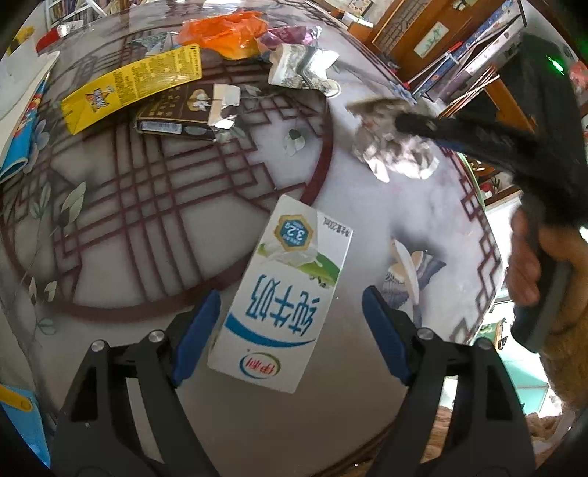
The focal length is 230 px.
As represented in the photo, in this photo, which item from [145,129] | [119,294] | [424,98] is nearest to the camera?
[119,294]

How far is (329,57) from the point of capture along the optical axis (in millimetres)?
217

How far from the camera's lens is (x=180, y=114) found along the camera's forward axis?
0.487ft

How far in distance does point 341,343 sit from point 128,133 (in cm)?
26.2

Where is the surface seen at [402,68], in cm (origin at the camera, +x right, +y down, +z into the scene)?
(114.9, -169.5, 171.0)

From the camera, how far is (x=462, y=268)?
236mm

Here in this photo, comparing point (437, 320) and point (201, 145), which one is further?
point (437, 320)

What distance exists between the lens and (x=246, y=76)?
0.217 metres

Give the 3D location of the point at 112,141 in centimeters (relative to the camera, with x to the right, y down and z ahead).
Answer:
(-16.5, -8.1, 14.7)

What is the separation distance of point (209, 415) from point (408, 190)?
0.963 ft

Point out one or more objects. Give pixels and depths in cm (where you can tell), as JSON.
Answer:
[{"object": "desk", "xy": [367, 205], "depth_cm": 20.9}, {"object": "milk carton", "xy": [283, 297]}]

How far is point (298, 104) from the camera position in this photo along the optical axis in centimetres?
22.5

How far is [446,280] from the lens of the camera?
8.60 inches

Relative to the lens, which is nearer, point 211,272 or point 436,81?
point 211,272

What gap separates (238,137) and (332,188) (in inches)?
3.83

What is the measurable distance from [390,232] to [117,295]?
0.242 m

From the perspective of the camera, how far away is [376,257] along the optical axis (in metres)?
0.194

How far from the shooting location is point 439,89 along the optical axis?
6.083 ft
